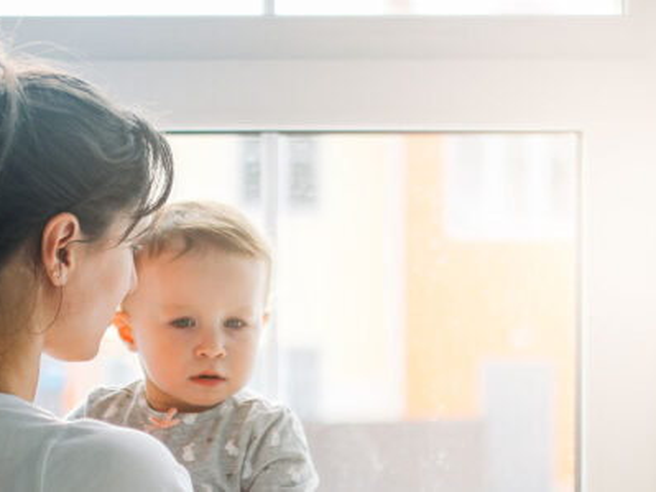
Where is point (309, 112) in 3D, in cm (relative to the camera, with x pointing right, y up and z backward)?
(-2, 16, -114)

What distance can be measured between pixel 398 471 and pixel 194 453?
0.90 ft

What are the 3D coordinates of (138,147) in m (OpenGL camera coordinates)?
(-0.16, 0.08, -0.80)

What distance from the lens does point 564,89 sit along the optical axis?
3.82 ft

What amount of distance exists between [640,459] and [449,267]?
322mm

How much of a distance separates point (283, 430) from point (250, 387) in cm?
12

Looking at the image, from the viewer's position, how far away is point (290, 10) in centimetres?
115

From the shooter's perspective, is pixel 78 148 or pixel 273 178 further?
pixel 273 178

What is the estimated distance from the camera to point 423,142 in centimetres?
119

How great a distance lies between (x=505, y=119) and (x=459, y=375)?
326mm

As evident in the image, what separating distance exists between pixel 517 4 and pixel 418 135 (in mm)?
196

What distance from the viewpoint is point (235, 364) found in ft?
3.58

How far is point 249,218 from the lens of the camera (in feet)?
3.71

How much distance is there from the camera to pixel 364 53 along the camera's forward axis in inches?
45.0

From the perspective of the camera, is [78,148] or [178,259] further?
[178,259]

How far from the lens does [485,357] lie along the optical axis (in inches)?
47.8

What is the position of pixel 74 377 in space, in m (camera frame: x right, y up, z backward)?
(-0.33, -0.17, -1.19)

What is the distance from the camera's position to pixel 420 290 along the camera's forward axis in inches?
47.5

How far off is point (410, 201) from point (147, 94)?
35cm

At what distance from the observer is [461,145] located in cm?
119

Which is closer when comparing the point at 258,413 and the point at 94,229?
the point at 94,229
